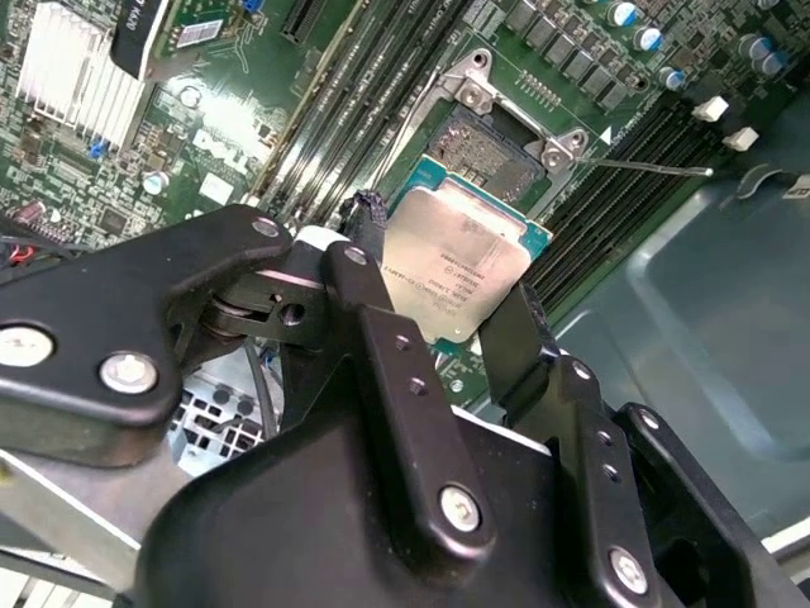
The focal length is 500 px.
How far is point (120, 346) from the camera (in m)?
0.06
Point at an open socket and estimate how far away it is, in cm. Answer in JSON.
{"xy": [487, 138], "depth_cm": 22.2}
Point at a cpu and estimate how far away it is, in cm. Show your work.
Position in the image: (462, 260)
Endpoints: (388, 217), (505, 297)
Apparent size = √((505 - 388)² + (297 - 217)²) = 142 px
True size ≈ 4.4 cm
Depth = focal length × true size / apparent size = 500 × 4.4 / 142 = 15.5 cm
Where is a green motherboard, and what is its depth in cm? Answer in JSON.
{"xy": [214, 138], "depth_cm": 22.6}
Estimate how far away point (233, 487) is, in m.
0.06
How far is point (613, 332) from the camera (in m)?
0.24
